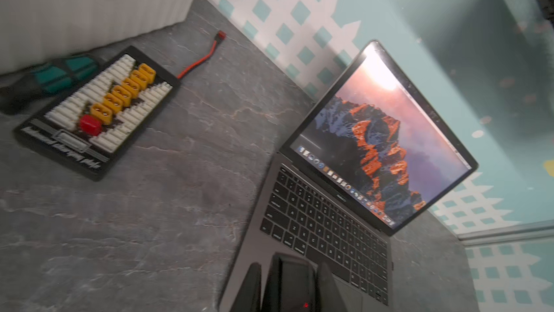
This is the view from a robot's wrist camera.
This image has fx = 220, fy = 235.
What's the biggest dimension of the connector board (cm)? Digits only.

14.1

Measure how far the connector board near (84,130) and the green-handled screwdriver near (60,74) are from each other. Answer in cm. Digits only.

5.4

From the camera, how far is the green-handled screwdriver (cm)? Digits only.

20.4

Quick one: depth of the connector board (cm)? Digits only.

20.4

